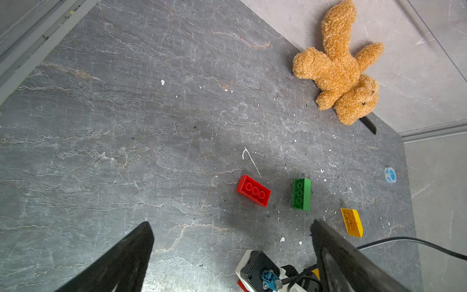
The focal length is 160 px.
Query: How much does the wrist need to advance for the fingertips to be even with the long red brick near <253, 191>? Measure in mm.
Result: Approx. 174 mm
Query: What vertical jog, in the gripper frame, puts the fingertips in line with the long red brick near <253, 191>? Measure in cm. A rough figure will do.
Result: Down by 13 cm
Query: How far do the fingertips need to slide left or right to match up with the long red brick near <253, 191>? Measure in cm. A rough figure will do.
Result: Right by 4 cm
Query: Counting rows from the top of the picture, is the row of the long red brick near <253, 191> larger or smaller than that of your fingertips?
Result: Smaller
